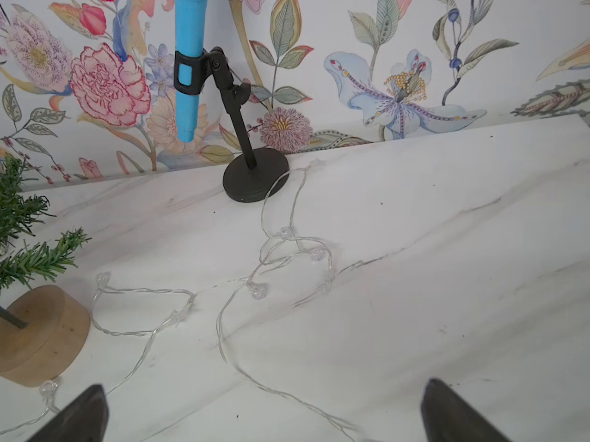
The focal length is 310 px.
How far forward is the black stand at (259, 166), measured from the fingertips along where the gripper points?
roughly 42.7cm
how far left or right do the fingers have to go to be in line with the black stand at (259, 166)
0.5cm to the left
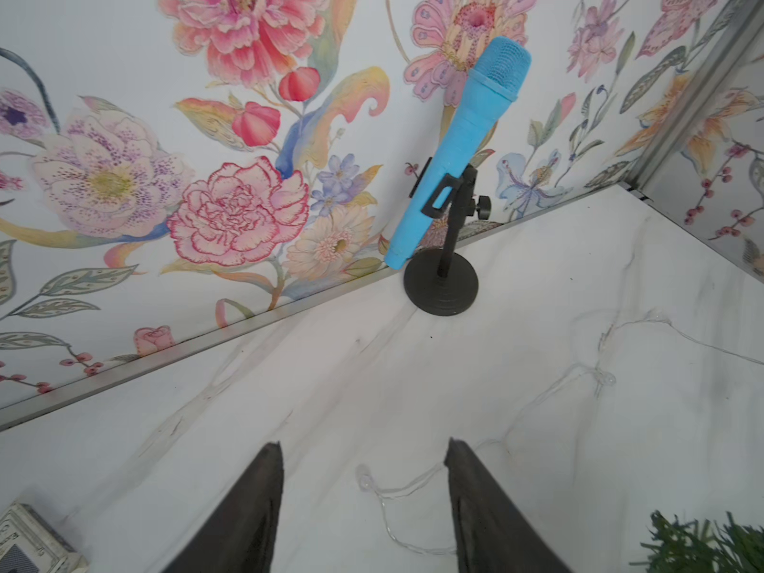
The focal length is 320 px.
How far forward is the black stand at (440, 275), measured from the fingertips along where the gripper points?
roughly 35.9cm
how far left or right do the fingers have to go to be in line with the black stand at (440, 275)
10.7cm to the right
